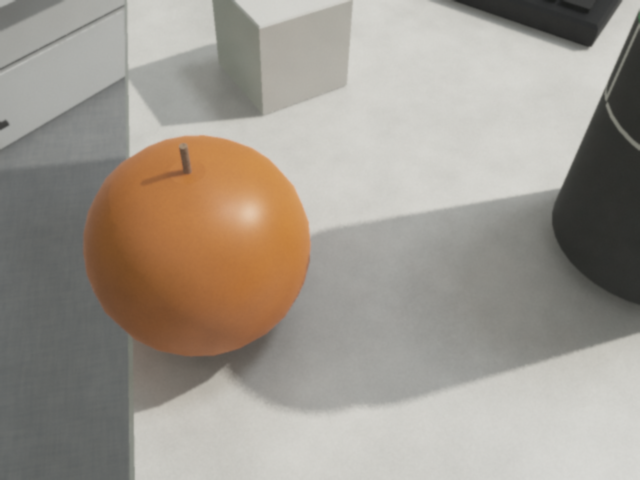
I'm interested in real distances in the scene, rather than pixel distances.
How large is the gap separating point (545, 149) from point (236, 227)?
181mm

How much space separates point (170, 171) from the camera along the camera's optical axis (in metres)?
0.196

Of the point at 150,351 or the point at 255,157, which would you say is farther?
the point at 150,351

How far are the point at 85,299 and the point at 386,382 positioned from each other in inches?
32.88

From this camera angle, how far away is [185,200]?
190 mm

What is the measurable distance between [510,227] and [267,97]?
127 mm

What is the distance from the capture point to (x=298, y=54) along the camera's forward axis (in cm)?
30.5

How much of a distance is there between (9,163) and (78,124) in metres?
0.144

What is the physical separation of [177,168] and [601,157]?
5.64 inches

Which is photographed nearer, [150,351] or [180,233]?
[180,233]

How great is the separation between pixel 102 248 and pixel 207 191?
35 mm

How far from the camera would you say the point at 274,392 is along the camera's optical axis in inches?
8.88

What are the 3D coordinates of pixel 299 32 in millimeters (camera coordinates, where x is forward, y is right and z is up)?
(296, -9, 93)

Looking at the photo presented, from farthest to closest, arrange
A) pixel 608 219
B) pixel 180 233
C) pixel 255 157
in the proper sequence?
pixel 608 219 > pixel 255 157 > pixel 180 233

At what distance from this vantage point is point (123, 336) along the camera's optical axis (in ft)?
3.076

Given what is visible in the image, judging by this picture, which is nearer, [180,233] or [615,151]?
[180,233]

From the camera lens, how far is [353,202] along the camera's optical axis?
284 mm

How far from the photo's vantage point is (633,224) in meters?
0.225

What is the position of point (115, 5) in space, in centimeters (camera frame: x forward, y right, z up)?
(120.8, -37.5, 43.0)

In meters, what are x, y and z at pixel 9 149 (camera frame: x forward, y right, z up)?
(1.179, -0.556, 0.162)

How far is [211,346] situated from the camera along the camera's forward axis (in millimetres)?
203

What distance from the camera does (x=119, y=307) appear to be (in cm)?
19.7

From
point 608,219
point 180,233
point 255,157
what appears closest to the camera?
point 180,233
